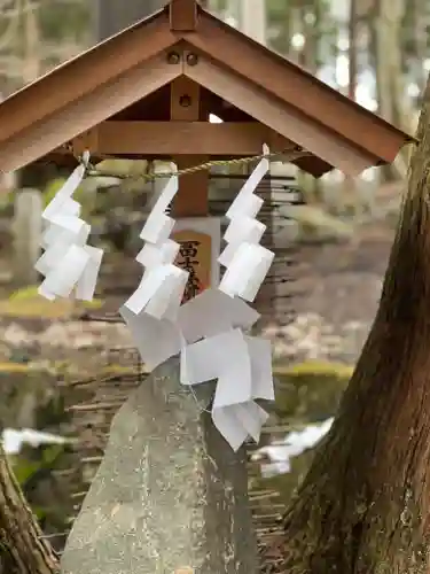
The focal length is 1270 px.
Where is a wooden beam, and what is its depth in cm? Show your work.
Location: (181, 139)
Opposite edges: (78, 139), (291, 141)
Size in the image = sqrt((291 - 78)**2 + (141 - 139)**2) = 213 px
Actual size ~ 42.1 cm
Distance from the camera = focal length * actual size / size in the image = 1270 * 42.1 / 213 = 251.0 cm
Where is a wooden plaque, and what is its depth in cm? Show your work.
Location: (195, 261)
Opposite edges: (192, 230), (197, 294)
Size in the image = sqrt((197 - 192)**2 + (294 - 230)**2) = 64 px
Actual size ~ 13.4 cm
Distance from the camera = focal length * actual size / size in the image = 1270 * 13.4 / 64 = 265.9 cm
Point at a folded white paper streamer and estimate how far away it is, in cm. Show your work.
Location: (68, 245)
Opposite edges: (67, 296), (85, 152)
Size in the image = sqrt((85 - 67)**2 + (296 - 152)**2) = 145 px
Actual size ~ 28.2 cm
Distance from the camera = focal length * actual size / size in the image = 1270 * 28.2 / 145 = 247.0 cm
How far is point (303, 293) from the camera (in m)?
3.615
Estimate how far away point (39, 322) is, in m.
3.577
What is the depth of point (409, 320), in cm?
280.9
